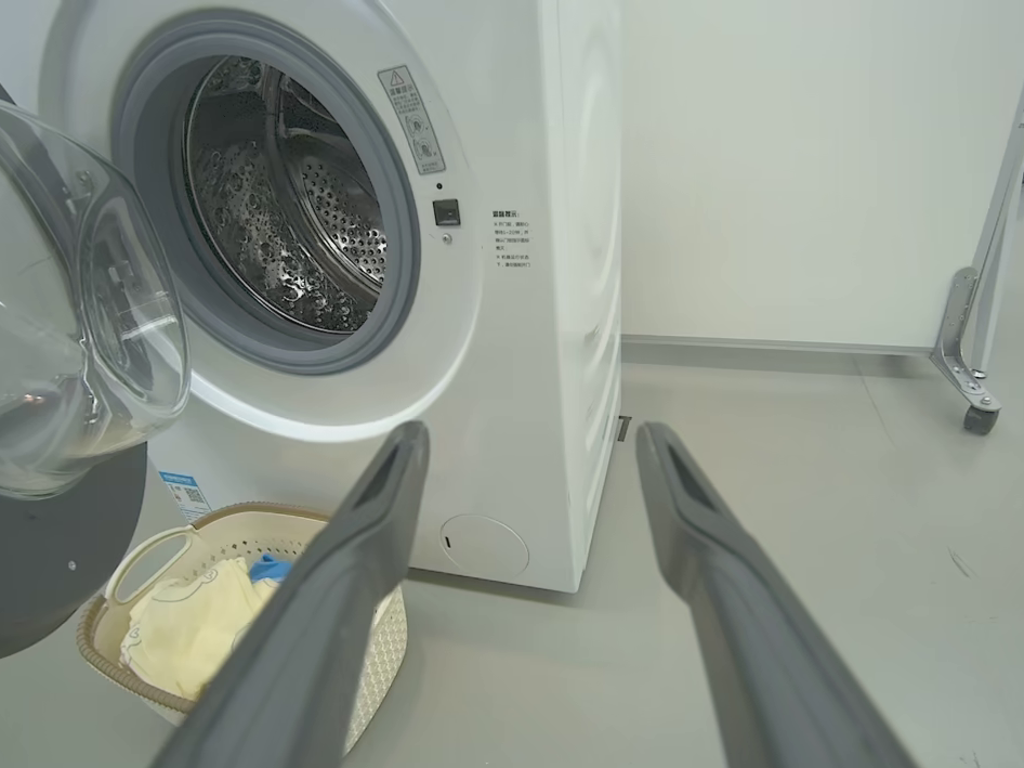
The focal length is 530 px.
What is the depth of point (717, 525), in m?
0.088
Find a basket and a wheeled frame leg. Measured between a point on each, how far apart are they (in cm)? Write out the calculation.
Basket: at (249, 529), depth ≈ 65.3 cm
Wheeled frame leg: at (947, 359), depth ≈ 95.7 cm
Gap in the image plane ≈ 115.5 cm
Depth gap = 95.7 - 65.3 = 30.4 cm
Distance = √(gap in the image plane² + depth gap²) = √(115.5² + 30.4²) = 119.4 cm
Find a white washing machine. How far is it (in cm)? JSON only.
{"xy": [312, 198], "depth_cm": 72.2}
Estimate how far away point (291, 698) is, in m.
0.061
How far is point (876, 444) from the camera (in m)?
0.869
